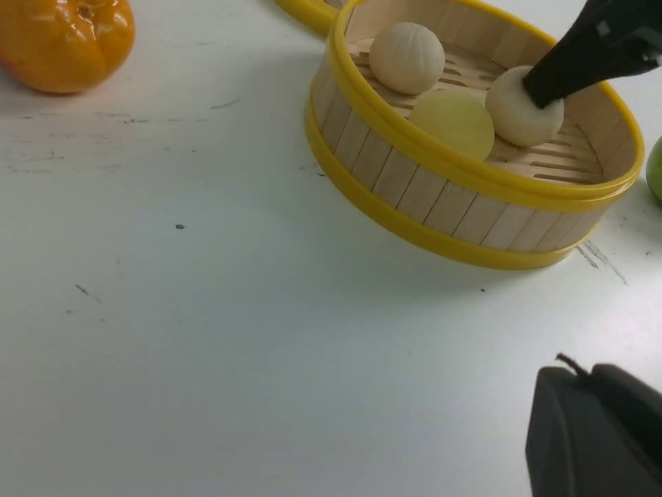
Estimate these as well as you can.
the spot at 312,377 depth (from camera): 29.1 centimeters
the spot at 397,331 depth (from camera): 32.7 centimeters
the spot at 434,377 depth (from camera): 31.4 centimeters
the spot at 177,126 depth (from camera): 38.1 centimeters
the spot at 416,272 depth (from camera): 36.0 centimeters
